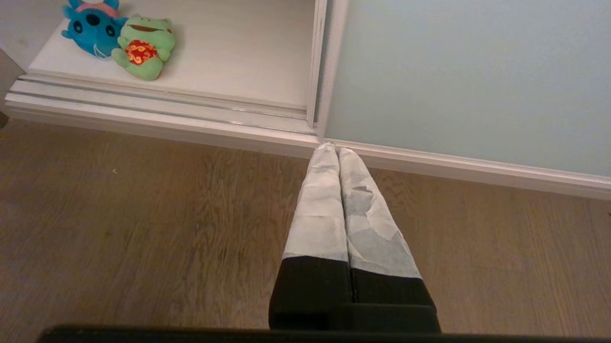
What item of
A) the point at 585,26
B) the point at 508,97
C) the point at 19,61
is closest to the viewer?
the point at 585,26

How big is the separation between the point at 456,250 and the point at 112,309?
2.619 feet

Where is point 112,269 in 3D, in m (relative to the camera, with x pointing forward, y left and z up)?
(0.676, 0.434, -0.214)

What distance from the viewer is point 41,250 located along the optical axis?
682 millimetres

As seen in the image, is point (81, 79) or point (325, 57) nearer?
point (325, 57)

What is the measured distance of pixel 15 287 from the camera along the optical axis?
0.647 m

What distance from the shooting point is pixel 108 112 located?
2.518 ft

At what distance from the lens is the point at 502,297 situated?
2.373 feet

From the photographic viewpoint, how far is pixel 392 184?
81.8cm

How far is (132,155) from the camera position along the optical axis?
80.0 centimetres

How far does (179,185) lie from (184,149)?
0.342ft

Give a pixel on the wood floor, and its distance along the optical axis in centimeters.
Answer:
(143, 214), 73.4 centimeters

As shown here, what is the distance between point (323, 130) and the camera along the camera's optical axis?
2.370ft

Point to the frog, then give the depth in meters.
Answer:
(143, 47), 0.759 meters

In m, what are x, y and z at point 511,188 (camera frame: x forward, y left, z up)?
(0.842, -0.564, -0.042)

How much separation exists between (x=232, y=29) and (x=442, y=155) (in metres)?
0.683

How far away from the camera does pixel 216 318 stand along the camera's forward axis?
0.650 metres

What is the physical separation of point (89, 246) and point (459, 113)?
33.69 inches

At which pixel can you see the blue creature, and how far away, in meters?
(93, 26), 0.764 meters

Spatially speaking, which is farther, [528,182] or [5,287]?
[528,182]
